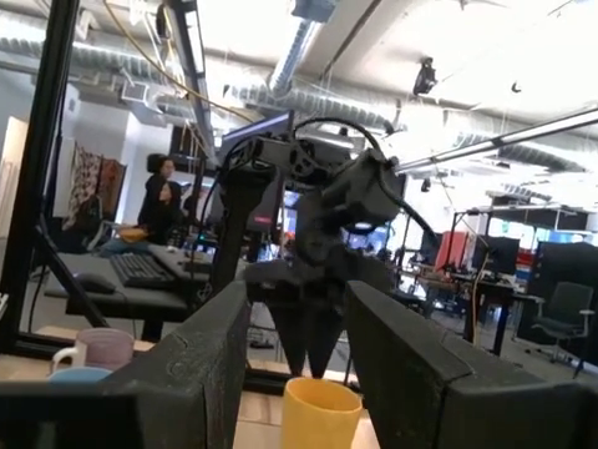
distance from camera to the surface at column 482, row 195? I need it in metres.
5.278 metres
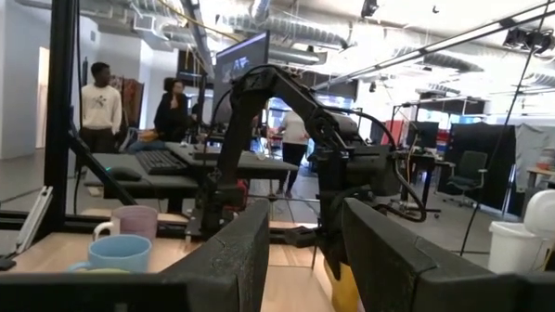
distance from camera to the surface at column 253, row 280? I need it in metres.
0.075 metres
